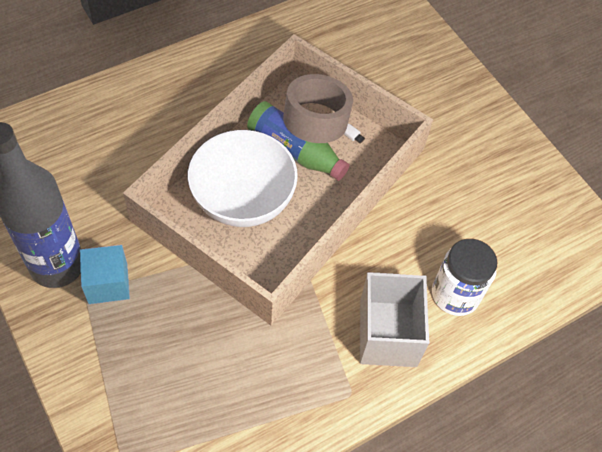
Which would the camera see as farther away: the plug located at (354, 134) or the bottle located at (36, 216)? plug
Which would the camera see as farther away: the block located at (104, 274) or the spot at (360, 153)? spot at (360, 153)
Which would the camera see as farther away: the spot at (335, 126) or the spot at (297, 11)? spot at (297, 11)
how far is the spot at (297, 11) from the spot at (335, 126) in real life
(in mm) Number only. 324
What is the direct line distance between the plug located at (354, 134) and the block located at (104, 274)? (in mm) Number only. 439
